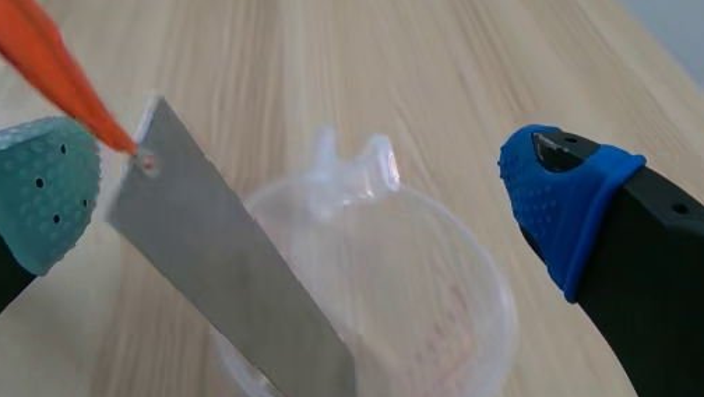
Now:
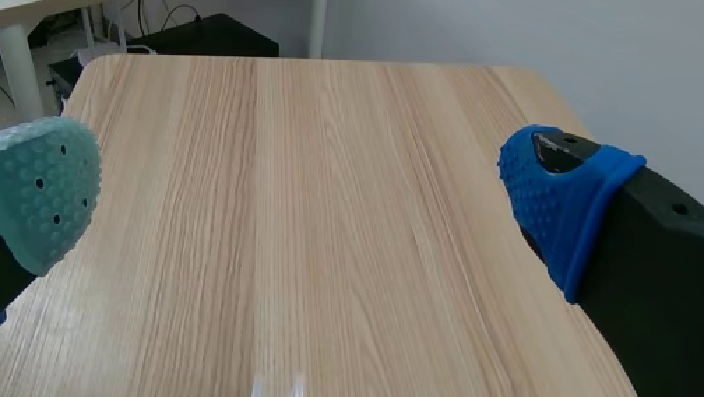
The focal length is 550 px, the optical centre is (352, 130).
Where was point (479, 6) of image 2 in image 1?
out of view
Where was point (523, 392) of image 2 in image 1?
hidden
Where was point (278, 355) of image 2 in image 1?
[315, 158]
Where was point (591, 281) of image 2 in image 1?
on the gripper
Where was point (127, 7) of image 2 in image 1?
out of view
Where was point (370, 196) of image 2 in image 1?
[410, 30]
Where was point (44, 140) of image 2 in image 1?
on the gripper
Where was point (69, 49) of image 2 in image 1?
out of view
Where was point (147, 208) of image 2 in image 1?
[153, 2]
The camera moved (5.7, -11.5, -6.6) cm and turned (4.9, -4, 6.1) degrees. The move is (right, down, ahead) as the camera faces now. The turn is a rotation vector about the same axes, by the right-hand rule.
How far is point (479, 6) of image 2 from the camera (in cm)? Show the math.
In image 1: out of view, so can't triangulate
Depth ≈ 101.9 cm
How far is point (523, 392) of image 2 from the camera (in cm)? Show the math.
In image 1: hidden, so can't triangulate
Depth ≈ 38.5 cm
